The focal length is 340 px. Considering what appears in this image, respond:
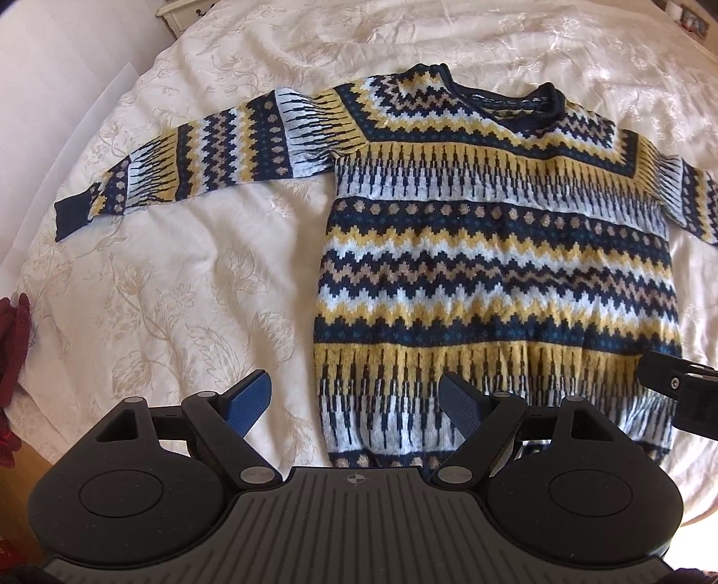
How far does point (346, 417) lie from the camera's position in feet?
0.840

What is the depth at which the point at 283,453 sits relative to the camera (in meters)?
0.264

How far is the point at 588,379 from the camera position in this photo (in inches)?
9.71

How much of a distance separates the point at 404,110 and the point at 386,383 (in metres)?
0.317

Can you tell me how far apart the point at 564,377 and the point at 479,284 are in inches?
4.53

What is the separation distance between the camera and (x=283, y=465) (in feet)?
0.862

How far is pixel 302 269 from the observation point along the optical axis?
0.313m

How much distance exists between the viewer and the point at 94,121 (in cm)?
91.8

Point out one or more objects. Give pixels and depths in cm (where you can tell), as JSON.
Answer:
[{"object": "dark red garment", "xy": [14, 373]}, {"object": "cream bedspread", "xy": [179, 292], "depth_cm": 31.6}, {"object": "small knitted sweater", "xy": [493, 251], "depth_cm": 29.4}]

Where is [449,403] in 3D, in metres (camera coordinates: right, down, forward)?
(0.037, 0.041, 0.124)

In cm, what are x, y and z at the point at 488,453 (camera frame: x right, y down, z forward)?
(3.1, 3.6, 6.8)

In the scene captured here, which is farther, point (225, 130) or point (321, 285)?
point (225, 130)

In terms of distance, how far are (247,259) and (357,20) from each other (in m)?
0.517

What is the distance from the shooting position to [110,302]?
30.6 centimetres

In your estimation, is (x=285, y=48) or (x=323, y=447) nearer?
(x=323, y=447)

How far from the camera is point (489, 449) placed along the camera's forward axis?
6.9cm

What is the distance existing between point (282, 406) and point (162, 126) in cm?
43.2

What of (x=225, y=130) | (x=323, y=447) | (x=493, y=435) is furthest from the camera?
(x=225, y=130)
